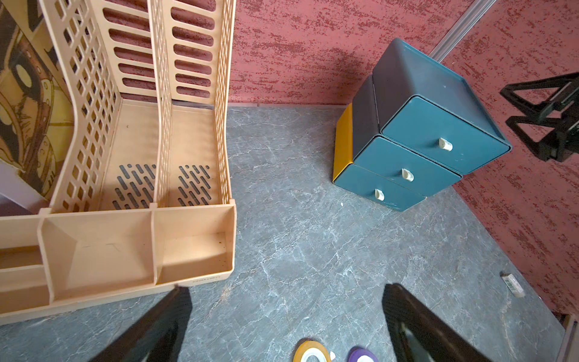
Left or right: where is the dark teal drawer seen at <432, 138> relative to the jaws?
Right.

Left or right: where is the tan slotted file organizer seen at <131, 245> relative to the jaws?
Left.

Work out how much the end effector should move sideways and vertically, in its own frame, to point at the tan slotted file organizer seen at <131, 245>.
181 mm left, then 83 mm down.

